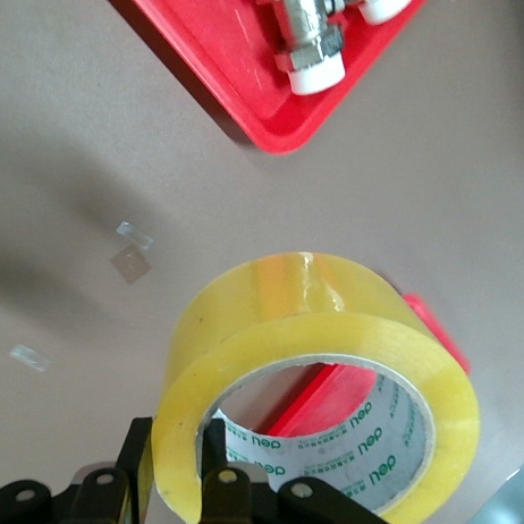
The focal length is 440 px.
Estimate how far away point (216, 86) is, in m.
0.30
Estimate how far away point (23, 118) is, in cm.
28.6
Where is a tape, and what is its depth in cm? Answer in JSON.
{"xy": [284, 311], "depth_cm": 11.8}
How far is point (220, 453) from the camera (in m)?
0.13
